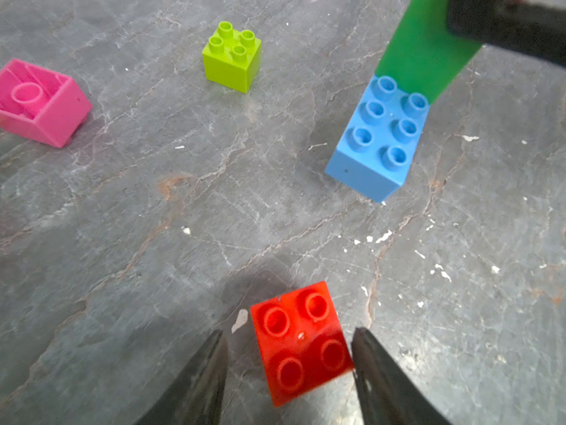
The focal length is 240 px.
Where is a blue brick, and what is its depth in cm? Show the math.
Position in the image: (374, 147)
Edge pixels: (357, 190), (405, 93)
Span in the image = √((405 − 357)² + (190 − 93)²) = 108 px
Physical span ≈ 5.1 cm
Distance from the camera = focal length × physical span ÷ span in the image = 240 × 5.1 ÷ 108 = 11.3 cm
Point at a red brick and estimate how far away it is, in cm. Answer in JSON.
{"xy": [300, 341], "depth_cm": 8.5}
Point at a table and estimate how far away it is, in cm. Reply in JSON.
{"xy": [135, 221], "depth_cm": 13.0}
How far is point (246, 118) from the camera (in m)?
0.168
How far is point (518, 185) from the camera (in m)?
0.188
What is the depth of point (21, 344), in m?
0.104
